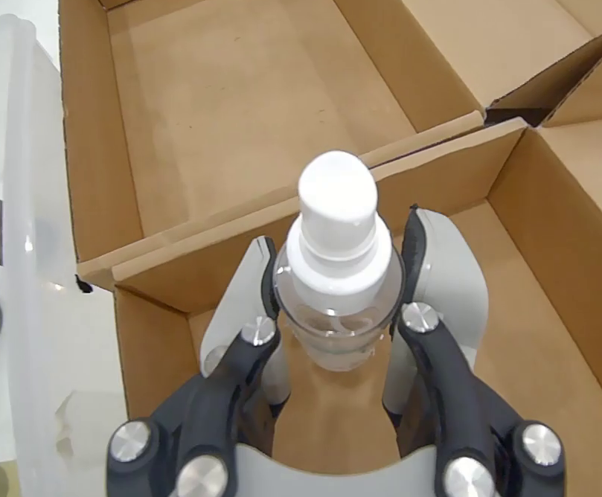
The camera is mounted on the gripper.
What's the z-distance of the spot at (123, 8) from the camera? Roughly is fine. 0.35 m.
What's the z-distance of the spot at (432, 310) from the camera? Roughly is fine. 0.09 m.
What's the z-distance of the spot at (194, 317) from the camera? Roughly is fine. 0.22 m.
What's the z-distance of the spot at (50, 207) from the camera? Roughly is fine. 0.17 m.
What's the z-distance of the spot at (571, 409) from the camera? Roughly is fine. 0.17 m.
What's the z-distance of the spot at (55, 293) from the camera? Roughly is fine. 0.15 m.
Find the depth of the spot at (42, 319). Roughly is fine. 0.14 m.
